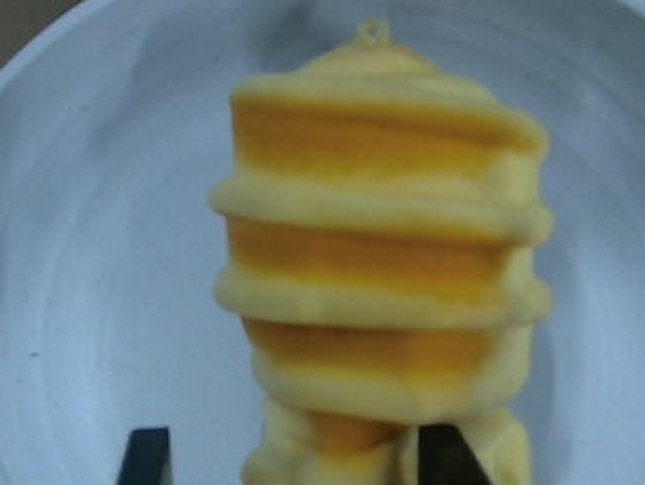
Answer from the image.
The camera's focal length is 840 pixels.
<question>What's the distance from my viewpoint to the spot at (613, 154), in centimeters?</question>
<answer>18.4 cm.</answer>
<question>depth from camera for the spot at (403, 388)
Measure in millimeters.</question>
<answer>The spot at (403, 388) sits about 149 mm away.</answer>
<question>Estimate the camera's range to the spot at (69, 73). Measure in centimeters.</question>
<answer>Its depth is about 16.4 cm.</answer>
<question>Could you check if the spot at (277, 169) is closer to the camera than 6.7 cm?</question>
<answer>no</answer>
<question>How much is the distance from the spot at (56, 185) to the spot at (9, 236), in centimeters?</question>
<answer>I'd say 1.6 cm.</answer>
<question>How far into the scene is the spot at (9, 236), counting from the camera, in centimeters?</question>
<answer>18.5 cm or so.</answer>
